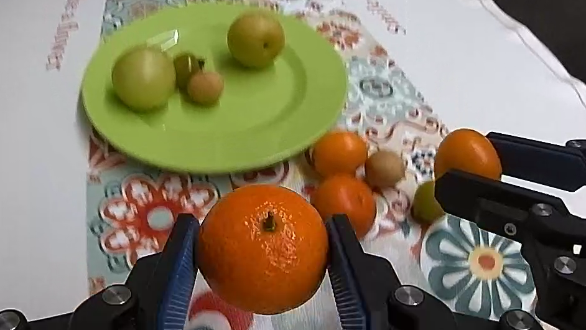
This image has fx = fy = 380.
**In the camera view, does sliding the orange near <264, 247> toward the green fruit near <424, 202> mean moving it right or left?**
right

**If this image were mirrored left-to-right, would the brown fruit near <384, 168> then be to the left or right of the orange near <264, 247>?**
left

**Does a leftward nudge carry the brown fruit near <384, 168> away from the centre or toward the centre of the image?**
toward the centre

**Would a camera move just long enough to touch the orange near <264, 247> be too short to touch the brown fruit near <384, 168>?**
yes

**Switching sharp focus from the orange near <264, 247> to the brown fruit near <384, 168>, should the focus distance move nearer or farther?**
farther

